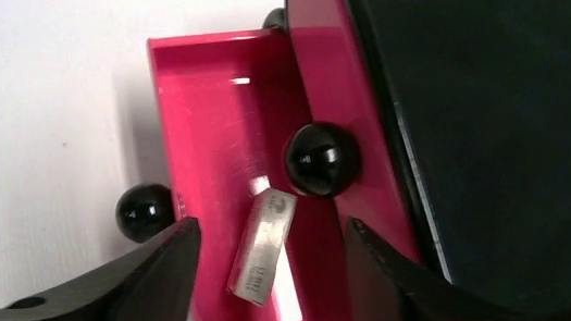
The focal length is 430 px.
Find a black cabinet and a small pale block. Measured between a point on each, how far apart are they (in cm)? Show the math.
Black cabinet: at (507, 109), depth ≈ 15.6 cm
Small pale block: at (261, 246), depth ≈ 19.9 cm
Gap across the image ≈ 10.9 cm
Depth gap = 19.9 - 15.6 = 4.3 cm
Straight-line distance = √(gap across the image² + depth gap²) = √(10.9² + 4.3²) = 11.7 cm
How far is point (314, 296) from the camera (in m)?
0.219
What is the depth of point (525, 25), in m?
0.170
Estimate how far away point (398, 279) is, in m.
0.091
